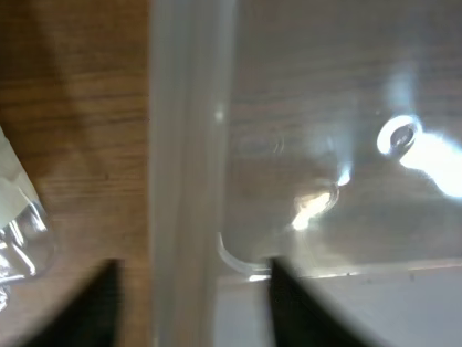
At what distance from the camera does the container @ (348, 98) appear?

approximately 14.0 centimeters

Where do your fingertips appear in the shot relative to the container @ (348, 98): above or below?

below

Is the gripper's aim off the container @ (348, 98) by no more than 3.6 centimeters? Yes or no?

no

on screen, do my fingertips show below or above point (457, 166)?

below

